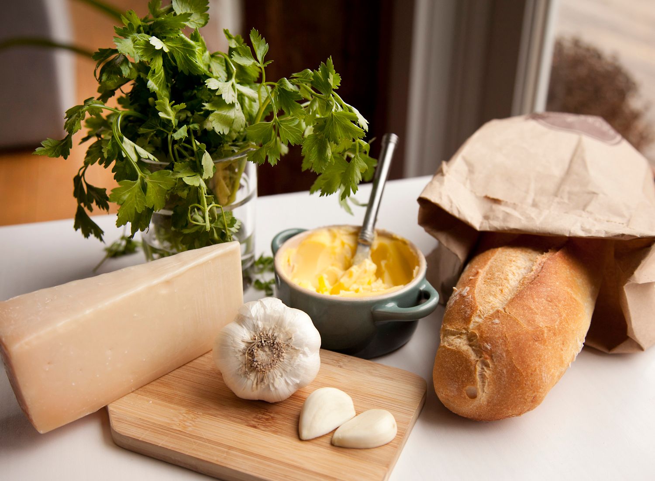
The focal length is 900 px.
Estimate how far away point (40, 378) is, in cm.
49.8
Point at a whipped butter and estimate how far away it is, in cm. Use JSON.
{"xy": [339, 268], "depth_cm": 61.7}
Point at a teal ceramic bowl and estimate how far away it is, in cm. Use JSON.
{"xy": [357, 313], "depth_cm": 56.0}
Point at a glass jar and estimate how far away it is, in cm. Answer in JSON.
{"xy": [226, 194], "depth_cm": 61.1}
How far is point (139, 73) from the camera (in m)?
0.568
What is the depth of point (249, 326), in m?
0.532
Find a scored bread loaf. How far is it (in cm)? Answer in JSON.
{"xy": [515, 323], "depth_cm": 52.2}
